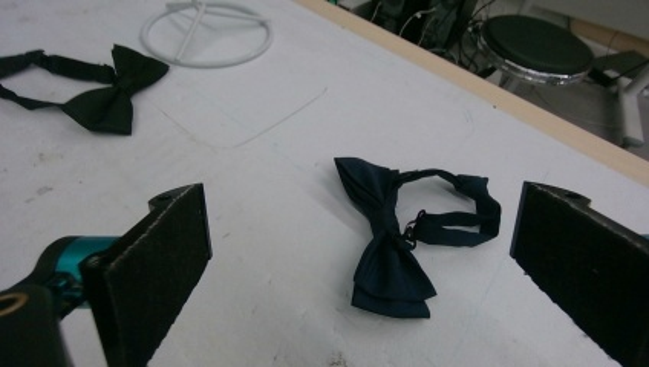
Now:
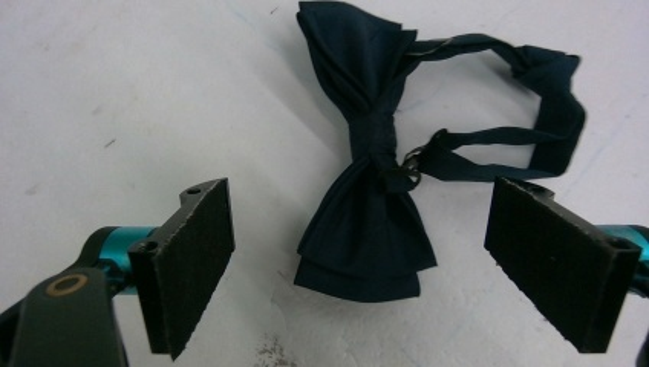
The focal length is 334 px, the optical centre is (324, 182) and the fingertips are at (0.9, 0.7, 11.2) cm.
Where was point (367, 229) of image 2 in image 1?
[390, 270]
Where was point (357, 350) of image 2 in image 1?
[396, 361]
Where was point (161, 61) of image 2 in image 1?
[255, 191]
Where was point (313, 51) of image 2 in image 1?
[344, 180]
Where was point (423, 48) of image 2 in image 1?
[403, 175]
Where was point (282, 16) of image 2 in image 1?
[322, 166]
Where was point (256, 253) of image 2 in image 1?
[321, 297]
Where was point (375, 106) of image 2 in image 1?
[384, 205]
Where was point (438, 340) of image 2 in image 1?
[450, 351]
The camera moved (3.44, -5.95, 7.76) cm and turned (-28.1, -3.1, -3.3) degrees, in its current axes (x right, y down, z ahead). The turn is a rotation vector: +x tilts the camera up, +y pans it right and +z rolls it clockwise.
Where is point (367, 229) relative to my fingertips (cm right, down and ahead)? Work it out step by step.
In image 1: (390, 270)
Lens distortion: small
Corrected for the turn = (390, 270) rotated by (28.1, 3.1, 3.3) degrees = (408, 107)
Shift in y = 107 - 229 = -122 px
Pixels from centre = 107 - 182 = -75 px
Depth = (focal length * move down - pixels from centre * move ahead) / shift = (334 * (-5.95) - (-75) * 7.76) / (-122) = (-1987.3 - (-582)) / (-122) = -1405.3 / (-122) = 11.5 cm
Right of the camera = (x - centre x) * depth / focal length = (367 - 324) * 11.5 / 334 = 1.5 cm
Down from the camera = (y - centre y) * depth / focal length = (229 - 182) * 11.5 / 334 = 1.6 cm
From the fingertips = (right, down, depth) - fingertips = (1.5, 1.6, 11.5) - (0.9, 0.7, 11.2) = (0.6, 0.9, 0.3) cm
Between the fingers? maybe
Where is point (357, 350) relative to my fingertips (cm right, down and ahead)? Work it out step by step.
In image 1: (396, 361)
Lens distortion: small
Corrected for the turn = (396, 361) rotated by (28.1, 3.1, 3.3) degrees = (401, 187)
Shift in y = 187 - 350 = -163 px
Pixels from centre = 187 - 182 = 5 px
Depth = (focal length * move down - pixels from centre * move ahead) / shift = (334 * (-5.95) - 5 * 7.76) / (-163) = (-1987.3 - 38.8) / (-163) = -2026.1 / (-163) = 12.4 cm
Right of the camera = (x - centre x) * depth / focal length = (357 - 324) * 12.4 / 334 = 1.2 cm
Down from the camera = (y - centre y) * depth / focal length = (350 - 182) * 12.4 / 334 = 6.2 cm
From the fingertips = (right, down, depth) - fingertips = (1.2, 6.2, 12.4) - (0.9, 0.7, 11.2) = (0.3, 5.5, 1.2) cm
Between the fingers? no
